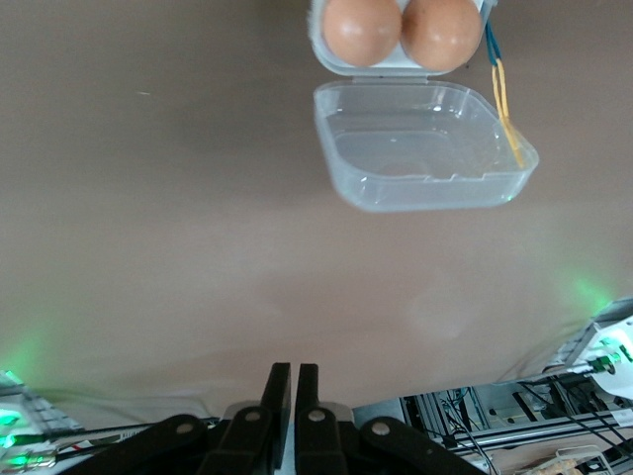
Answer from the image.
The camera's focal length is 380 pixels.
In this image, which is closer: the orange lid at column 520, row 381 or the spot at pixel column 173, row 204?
I don't see the orange lid anywhere in the frame.
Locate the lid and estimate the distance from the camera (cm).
column 425, row 148, 26.7cm
